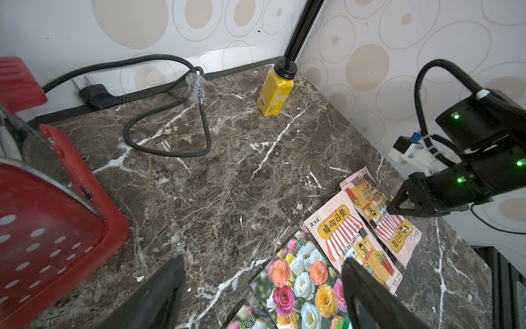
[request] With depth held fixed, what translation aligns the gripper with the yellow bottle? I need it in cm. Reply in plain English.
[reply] Correction is 3.2 cm to the right and 5.6 cm up.
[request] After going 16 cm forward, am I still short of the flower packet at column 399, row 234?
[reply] yes
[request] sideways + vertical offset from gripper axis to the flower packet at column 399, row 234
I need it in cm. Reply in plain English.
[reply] In gripper coordinates, pointing the fingers straight at the flower packet at column 399, row 234 calls for a shift of 28.0 cm to the right and 20.0 cm down.
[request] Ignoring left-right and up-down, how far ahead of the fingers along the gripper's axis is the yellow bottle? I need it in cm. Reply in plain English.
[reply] Estimated 30.2 cm.
